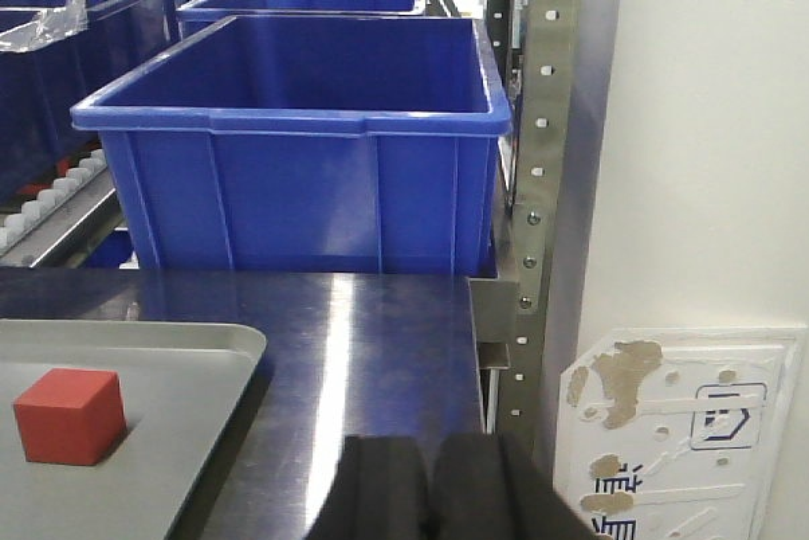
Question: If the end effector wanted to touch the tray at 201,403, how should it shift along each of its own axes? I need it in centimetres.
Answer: left: 13.0 cm, then down: 12.4 cm, then forward: 24.0 cm

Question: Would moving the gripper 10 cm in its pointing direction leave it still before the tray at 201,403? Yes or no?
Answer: yes

